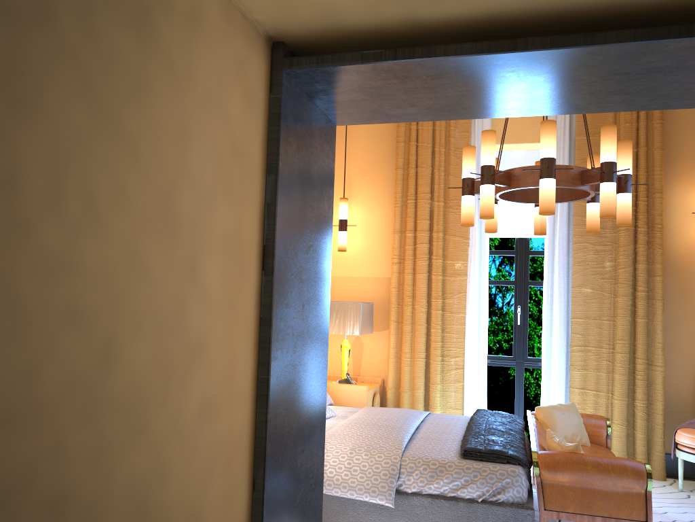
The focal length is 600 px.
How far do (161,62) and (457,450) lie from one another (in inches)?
118

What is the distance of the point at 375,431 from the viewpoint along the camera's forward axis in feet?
12.7

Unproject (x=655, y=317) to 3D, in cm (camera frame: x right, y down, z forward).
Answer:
(267, 38, 521)

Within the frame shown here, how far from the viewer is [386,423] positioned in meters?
4.06

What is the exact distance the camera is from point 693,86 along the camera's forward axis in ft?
6.11

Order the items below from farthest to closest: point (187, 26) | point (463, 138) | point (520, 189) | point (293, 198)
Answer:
1. point (463, 138)
2. point (520, 189)
3. point (293, 198)
4. point (187, 26)

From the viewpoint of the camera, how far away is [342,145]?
6.27 m

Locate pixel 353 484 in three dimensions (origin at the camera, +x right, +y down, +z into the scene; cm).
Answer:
(3, 120, 343)

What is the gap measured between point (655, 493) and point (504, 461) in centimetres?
213

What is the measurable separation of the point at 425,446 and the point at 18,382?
307 cm

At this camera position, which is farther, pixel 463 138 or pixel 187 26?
pixel 463 138

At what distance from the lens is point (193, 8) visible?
1.41 m

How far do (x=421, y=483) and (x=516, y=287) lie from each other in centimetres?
302

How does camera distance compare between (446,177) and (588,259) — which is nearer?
(588,259)

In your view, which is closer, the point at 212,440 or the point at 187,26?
the point at 187,26

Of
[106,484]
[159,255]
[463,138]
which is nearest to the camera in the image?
[106,484]

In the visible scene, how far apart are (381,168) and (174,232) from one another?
4.94 m

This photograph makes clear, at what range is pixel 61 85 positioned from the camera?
101cm

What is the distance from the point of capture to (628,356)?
522 centimetres

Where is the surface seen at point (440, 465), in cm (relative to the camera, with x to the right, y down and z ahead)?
(53, 109, 343)

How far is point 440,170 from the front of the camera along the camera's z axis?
5771mm

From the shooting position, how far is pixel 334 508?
3.53m

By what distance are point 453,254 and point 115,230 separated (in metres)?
4.81
